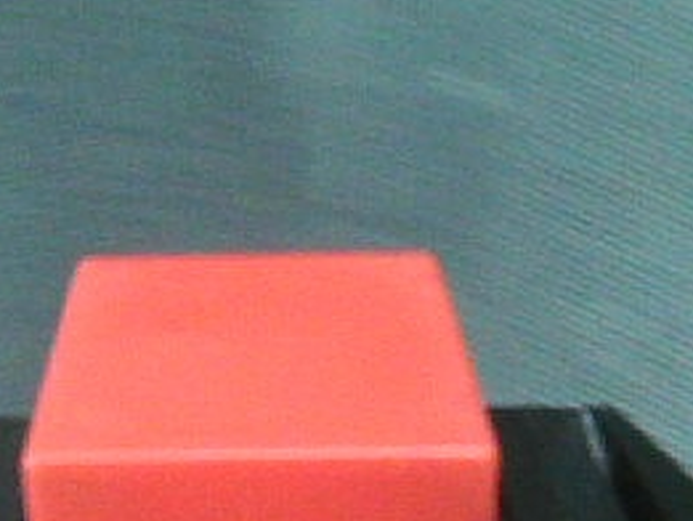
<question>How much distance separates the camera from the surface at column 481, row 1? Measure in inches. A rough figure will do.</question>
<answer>8 inches.</answer>
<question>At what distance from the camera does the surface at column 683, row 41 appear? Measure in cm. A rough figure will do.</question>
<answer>20 centimeters.</answer>
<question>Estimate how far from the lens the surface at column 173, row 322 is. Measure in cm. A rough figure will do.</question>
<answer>11 centimeters.</answer>
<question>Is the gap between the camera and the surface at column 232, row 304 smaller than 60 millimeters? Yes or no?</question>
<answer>No.</answer>
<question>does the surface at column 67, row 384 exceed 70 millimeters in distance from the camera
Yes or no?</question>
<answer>Yes.</answer>
